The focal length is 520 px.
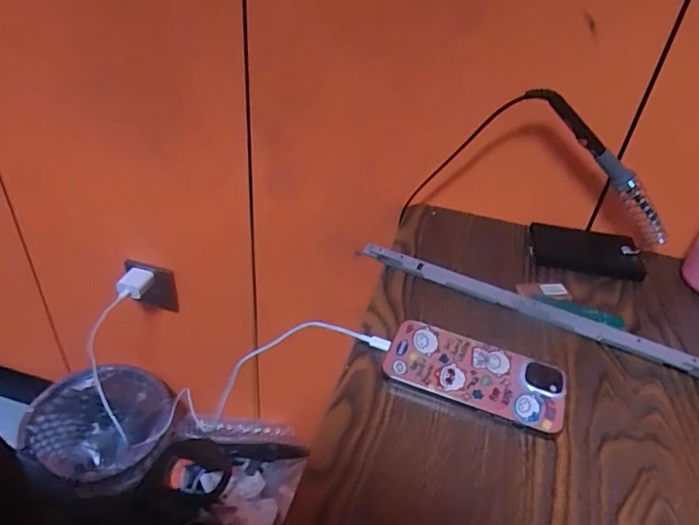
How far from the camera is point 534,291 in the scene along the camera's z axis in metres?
0.523

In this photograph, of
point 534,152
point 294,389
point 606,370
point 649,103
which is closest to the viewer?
point 606,370

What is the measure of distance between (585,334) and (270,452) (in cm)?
67.5

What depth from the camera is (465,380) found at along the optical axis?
424mm

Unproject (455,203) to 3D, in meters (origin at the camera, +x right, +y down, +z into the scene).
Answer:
(0.133, -0.074, 0.651)

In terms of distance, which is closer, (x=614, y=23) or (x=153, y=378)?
(x=614, y=23)

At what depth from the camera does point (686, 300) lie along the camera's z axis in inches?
20.98

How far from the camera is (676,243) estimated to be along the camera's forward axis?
1.884 ft

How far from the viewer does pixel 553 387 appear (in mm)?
423

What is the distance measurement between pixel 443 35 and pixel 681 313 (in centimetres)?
36.2

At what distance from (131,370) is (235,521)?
0.401m

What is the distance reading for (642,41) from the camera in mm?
513

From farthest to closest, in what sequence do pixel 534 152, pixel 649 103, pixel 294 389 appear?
pixel 294 389 → pixel 534 152 → pixel 649 103

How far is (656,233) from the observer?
1.774 feet

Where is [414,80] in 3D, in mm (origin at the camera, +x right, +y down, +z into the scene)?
(63, -174, 500)

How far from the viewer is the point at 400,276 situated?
1.746 feet

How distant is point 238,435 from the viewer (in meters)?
0.989

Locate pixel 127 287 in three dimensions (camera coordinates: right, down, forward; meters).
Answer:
(-0.365, 0.041, 0.859)

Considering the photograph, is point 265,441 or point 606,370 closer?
point 606,370

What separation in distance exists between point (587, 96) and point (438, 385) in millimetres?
375

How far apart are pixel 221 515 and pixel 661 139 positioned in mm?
810

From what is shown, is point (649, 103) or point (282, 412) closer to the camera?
point (649, 103)

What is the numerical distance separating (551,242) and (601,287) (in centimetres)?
8.5
